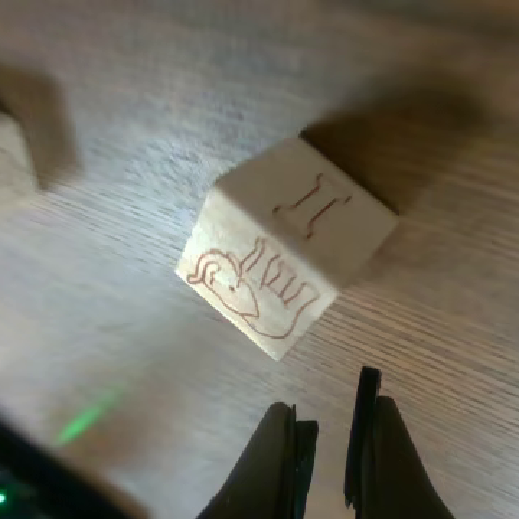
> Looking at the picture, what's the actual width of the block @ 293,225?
It's about 3.0 centimetres across.
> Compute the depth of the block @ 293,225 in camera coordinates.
Approximately 8.7 centimetres.
